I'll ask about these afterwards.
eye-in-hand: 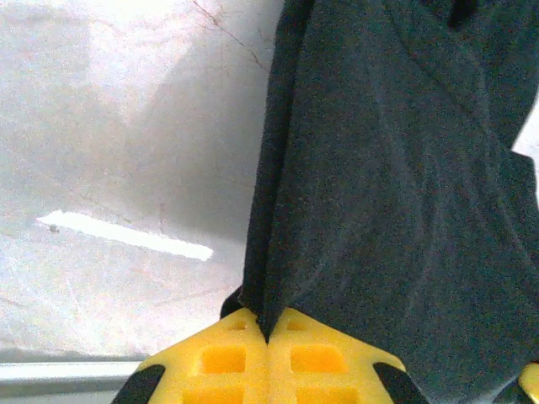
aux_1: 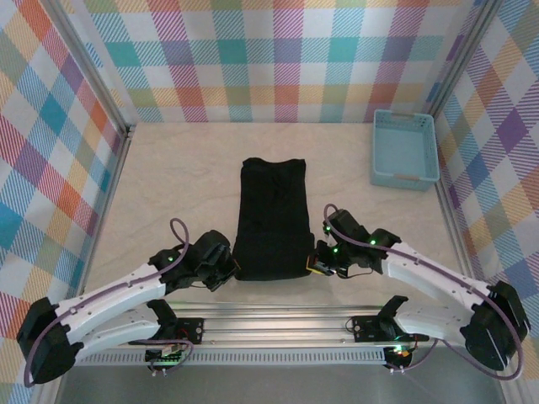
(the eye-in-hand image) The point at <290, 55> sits 13.2 centimetres from the camera.
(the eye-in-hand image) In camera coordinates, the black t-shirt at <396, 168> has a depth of 19.4 centimetres.
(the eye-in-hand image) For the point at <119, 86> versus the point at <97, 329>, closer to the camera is the point at <119, 86>.
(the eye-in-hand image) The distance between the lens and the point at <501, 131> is 26.3 centimetres.
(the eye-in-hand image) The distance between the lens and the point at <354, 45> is 15.7 centimetres.
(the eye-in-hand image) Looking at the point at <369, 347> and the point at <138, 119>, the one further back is the point at <138, 119>.
